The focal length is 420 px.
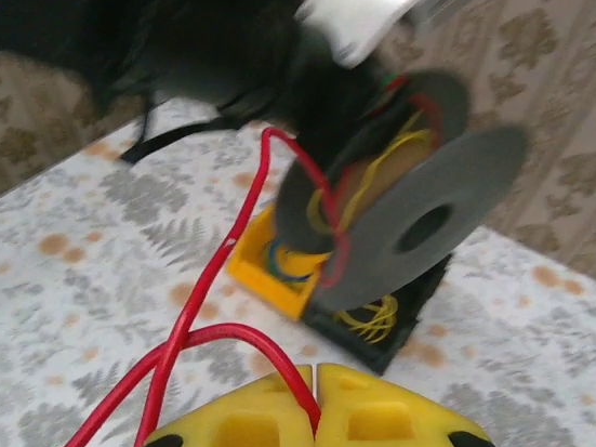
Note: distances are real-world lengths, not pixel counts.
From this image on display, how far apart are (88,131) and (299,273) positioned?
0.541m

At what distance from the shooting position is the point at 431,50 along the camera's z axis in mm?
571

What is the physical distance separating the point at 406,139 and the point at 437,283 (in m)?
0.285

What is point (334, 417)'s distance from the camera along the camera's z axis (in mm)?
69

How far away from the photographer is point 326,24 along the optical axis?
211 mm

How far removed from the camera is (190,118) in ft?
2.746

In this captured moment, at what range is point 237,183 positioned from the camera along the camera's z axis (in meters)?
0.723

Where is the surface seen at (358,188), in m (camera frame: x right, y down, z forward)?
(0.040, -0.023, 0.278)

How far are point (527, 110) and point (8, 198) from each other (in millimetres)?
777

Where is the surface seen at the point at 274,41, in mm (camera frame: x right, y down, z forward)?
(-10, -79, 183)

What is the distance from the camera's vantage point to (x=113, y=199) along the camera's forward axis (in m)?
0.682

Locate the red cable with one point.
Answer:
[219, 257]

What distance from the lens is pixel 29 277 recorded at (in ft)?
1.890

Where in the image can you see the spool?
(424, 224)

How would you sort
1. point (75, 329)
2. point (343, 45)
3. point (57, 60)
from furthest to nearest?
point (75, 329) > point (343, 45) > point (57, 60)

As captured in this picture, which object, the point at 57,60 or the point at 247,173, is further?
the point at 247,173

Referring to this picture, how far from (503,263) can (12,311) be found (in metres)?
0.690

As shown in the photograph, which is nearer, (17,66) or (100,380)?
(100,380)

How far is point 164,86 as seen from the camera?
0.166 m
